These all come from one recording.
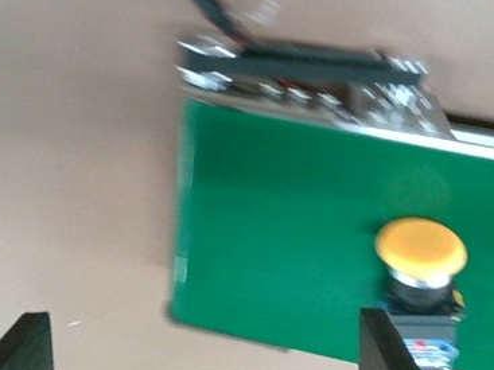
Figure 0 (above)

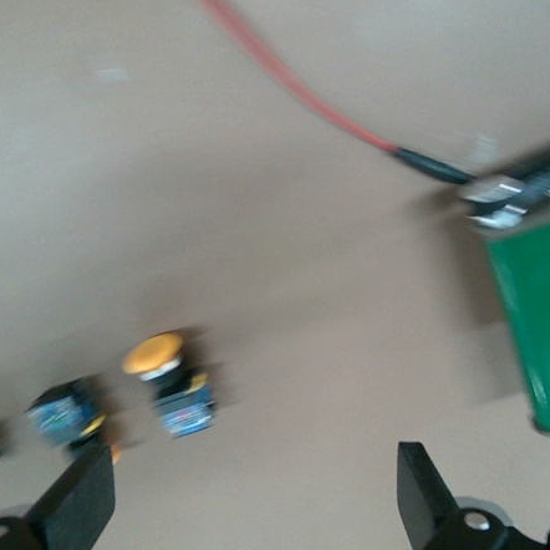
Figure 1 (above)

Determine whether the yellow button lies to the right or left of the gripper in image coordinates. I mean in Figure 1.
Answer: left
